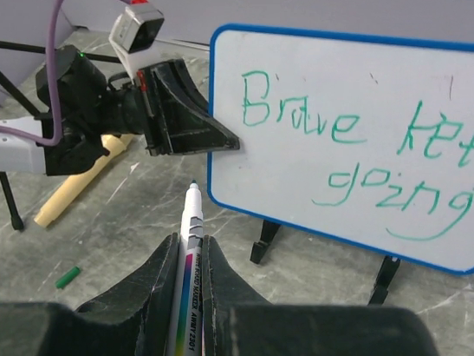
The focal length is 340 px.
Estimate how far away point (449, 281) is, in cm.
39.1
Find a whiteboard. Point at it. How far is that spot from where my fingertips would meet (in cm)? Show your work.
Where the fingertips would meet: at (191, 244), depth ≈ 14.9 cm
Whiteboard: at (353, 125), depth ≈ 31.4 cm
Forward = object depth - fingertip depth = 31.4 - 14.9 = 16.5 cm
Right of the fingertips ≈ 14.5 cm
Down from the fingertips ≈ -9.0 cm
Distance = √(forward² + right² + down²) = √(16.5² + 14.5² + (-9.0)²) = 23.7 cm
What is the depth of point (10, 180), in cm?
70.7
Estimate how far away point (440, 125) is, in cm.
28.4
